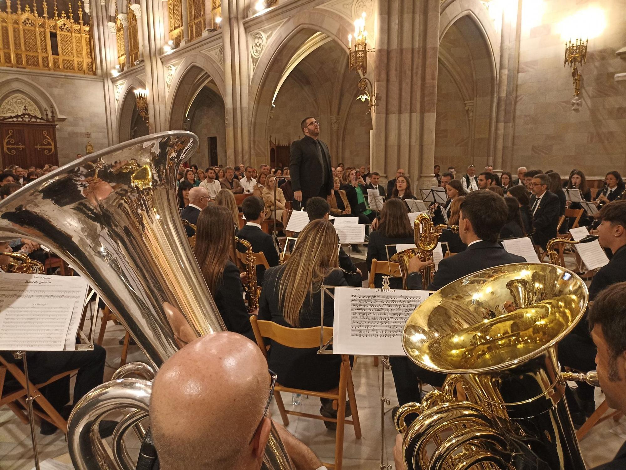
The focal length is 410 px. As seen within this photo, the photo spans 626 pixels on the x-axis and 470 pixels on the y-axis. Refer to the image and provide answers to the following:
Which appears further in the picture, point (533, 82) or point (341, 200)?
point (533, 82)

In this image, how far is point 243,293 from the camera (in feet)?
14.6

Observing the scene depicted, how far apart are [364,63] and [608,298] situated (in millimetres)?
7946

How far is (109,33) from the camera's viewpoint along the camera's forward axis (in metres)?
18.7

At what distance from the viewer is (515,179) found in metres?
10.9

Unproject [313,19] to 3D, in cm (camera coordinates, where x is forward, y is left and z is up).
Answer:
(997, 0, 523)

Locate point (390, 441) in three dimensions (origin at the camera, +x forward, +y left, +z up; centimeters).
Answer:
(250, -47, -125)

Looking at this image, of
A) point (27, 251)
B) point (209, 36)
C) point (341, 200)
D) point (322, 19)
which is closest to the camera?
point (27, 251)

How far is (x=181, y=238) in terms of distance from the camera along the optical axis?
56.7 inches

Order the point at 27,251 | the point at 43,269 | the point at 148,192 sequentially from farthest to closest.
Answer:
the point at 27,251
the point at 43,269
the point at 148,192

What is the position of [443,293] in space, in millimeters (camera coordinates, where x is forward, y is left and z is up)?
(1541, -490, -219)

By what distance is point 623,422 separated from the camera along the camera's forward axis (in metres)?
2.59

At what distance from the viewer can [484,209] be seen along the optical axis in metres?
2.28

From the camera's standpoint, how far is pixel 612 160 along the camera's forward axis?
9227mm

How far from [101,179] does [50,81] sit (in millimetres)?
20751

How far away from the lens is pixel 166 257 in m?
1.37

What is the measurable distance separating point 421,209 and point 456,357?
16.0 ft

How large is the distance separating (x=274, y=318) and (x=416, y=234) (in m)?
1.25

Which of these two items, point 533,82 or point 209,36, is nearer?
point 533,82

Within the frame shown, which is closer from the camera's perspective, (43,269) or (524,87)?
(43,269)

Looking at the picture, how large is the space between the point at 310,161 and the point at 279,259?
1318 mm

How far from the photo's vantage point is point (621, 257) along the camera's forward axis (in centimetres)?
228

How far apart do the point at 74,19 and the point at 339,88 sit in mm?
12881
